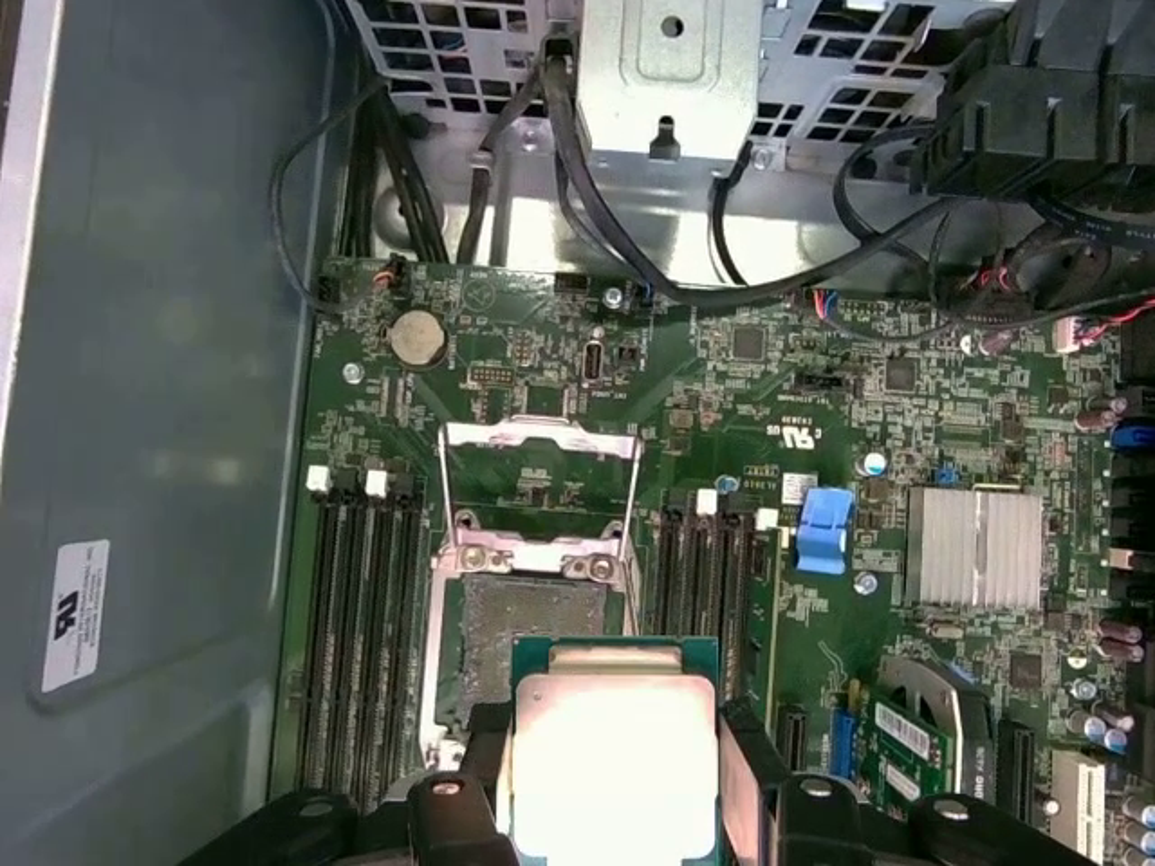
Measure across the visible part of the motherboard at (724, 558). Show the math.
Actual size ≈ 30.0 cm
Edge pixels: (295, 528), (1107, 586)
Size in the image = √((1107 - 295)² + (586 - 528)²) = 814 px
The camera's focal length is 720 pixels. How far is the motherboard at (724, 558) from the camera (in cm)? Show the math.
Distance from the camera = focal length · actual size / size in the image = 720 · 30.0 / 814 = 26.5 cm
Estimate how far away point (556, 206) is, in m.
0.286
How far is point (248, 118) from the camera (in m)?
0.210
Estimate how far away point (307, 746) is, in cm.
25.5
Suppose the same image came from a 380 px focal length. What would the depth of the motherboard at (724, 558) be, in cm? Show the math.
Distance from the camera = focal length · actual size / size in the image = 380 · 30.0 / 814 = 14.0 cm
